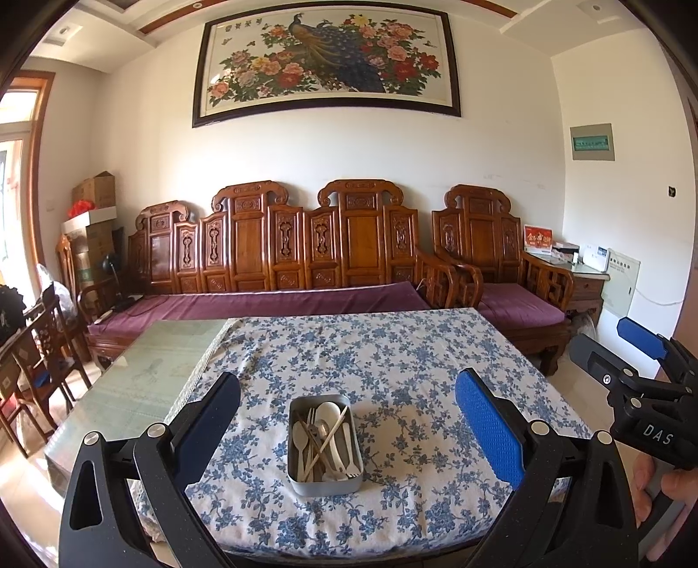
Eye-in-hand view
1. Of the two, the blue-flowered cloth located at (393, 349) and the surface at (441, 149), which one is farther back? Format: JSON
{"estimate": "surface at (441, 149)"}
2. How far is the table located at (143, 376) from me, looking through this camera (centimetres)? Format: JSON
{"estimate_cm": 61.4}
3. What is the Euclidean distance between the carved bench located at (278, 245) and the utensils located at (325, 437) (centimetres)? Format: JSON
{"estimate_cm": 132.1}
4. Which sits in front relative to the camera, the utensils located at (325, 437) or the carved bench located at (278, 245)? Format: JSON
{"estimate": "utensils"}
5. Compare the depth of the surface at (193, 466) and the metal tin located at (323, 480). Which is farther? Format: JSON
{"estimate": "metal tin located at (323, 480)"}
6. From the camera, how far is the surface at (216, 112) (centimetres)? Format: JSON
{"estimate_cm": 131.4}
7. what depth is the surface at (364, 306) at
Answer in centimetres. Format: JSON
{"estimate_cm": 132.4}
